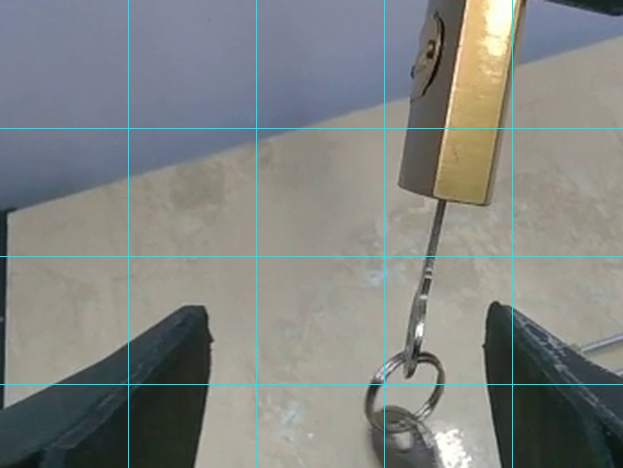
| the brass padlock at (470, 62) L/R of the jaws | Right. |
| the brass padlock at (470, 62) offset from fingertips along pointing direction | 7 millimetres. |
